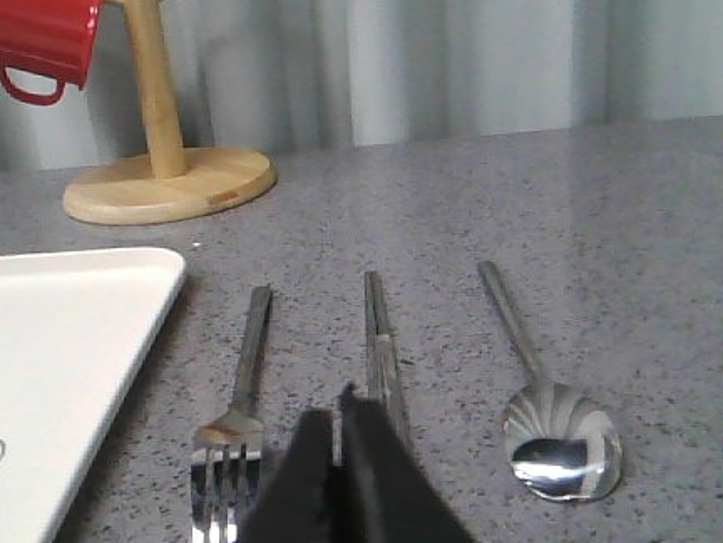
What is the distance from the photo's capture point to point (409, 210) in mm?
512

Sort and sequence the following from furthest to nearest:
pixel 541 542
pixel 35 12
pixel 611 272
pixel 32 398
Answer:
pixel 35 12, pixel 611 272, pixel 32 398, pixel 541 542

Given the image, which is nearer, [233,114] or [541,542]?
[541,542]

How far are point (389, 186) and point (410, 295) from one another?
17.4cm

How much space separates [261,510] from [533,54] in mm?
604

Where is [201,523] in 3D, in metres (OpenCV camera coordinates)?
(-0.049, 0.077, 0.255)

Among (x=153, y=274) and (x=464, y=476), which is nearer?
(x=464, y=476)

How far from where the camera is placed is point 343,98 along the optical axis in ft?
2.150

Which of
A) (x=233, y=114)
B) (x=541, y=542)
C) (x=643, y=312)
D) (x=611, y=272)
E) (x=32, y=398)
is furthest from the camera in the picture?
(x=233, y=114)

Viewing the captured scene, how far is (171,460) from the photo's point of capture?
0.292 meters

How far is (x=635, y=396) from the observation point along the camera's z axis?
1.017 ft

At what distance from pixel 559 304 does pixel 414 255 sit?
93 millimetres

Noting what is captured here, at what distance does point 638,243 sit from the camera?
0.438 m

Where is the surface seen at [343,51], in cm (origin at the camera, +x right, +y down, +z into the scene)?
(-1.4, -17.2, 63.9)

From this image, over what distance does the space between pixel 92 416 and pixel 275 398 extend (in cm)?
6.9

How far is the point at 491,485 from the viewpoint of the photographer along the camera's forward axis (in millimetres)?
269

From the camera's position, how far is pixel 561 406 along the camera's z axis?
286mm

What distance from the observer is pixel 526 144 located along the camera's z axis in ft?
2.053

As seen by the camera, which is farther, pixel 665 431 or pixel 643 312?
pixel 643 312

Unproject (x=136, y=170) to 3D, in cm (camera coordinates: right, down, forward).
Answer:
(-16.7, -7.5, 60.2)

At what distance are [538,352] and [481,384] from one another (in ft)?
0.113

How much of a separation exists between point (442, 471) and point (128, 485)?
106mm

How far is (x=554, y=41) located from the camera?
24.97 inches
